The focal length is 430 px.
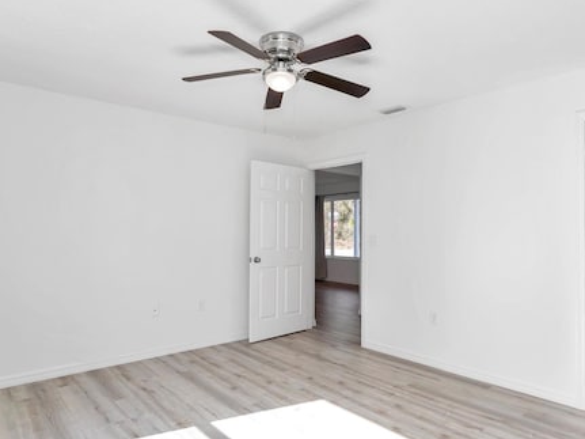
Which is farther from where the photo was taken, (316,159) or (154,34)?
(316,159)

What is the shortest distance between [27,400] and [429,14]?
3.84m

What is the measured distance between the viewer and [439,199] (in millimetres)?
4179

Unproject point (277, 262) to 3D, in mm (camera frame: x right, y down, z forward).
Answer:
(-184, 524, 5217)

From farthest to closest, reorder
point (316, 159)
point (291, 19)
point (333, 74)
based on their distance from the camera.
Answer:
point (316, 159), point (333, 74), point (291, 19)

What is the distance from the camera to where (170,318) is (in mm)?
4480

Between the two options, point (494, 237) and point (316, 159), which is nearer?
point (494, 237)

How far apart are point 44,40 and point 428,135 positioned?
10.9 feet

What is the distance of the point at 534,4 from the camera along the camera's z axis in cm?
236

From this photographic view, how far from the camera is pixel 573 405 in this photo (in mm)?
3250

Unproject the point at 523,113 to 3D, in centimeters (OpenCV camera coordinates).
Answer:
(190, -87, 362)

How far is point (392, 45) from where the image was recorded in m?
2.86

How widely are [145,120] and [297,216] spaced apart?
7.05 feet

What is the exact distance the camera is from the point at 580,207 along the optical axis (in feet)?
10.8

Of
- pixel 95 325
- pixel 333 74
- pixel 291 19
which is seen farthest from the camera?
pixel 95 325

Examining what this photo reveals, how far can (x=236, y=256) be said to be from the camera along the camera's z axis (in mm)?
5041

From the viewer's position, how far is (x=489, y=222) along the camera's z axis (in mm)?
3828

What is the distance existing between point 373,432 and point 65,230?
3.04 m

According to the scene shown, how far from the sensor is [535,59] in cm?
310

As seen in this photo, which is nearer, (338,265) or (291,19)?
(291,19)

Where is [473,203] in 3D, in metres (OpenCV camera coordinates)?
(1.62, -0.15, 3.94)

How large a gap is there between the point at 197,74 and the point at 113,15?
3.03 feet

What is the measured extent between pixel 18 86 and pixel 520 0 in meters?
3.74
